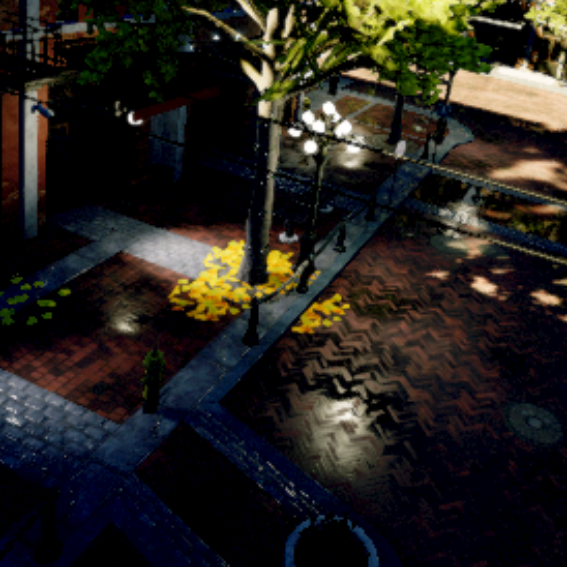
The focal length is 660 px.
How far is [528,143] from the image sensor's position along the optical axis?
2463 cm

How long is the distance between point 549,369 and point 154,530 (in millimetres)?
7450

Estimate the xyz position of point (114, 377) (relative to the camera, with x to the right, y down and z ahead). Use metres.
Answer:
(-2.48, 1.29, 10.96)

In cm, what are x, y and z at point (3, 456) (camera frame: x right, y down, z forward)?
(-346, 203, 951)

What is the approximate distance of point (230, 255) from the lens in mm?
14366

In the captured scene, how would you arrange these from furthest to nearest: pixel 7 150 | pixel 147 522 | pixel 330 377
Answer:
pixel 7 150
pixel 330 377
pixel 147 522

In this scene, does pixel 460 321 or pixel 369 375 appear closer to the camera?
pixel 369 375

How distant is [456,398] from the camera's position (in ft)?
37.7

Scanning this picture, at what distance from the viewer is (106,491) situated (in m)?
9.19

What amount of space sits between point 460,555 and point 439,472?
129 cm

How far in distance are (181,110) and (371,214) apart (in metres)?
5.41

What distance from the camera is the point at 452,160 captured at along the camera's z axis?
2172cm

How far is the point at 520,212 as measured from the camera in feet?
60.9

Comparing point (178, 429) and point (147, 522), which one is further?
point (178, 429)

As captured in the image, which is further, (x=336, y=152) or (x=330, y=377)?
(x=336, y=152)

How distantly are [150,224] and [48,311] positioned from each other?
144 inches

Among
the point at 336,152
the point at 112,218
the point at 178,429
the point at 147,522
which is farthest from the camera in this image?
the point at 336,152

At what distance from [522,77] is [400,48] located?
30.3 meters

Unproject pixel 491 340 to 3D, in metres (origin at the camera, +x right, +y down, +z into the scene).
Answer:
(4.08, 1.04, 13.00)

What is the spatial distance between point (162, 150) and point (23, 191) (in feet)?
14.1

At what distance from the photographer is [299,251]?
14910 millimetres

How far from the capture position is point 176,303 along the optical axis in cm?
1277

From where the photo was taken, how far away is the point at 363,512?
942 centimetres
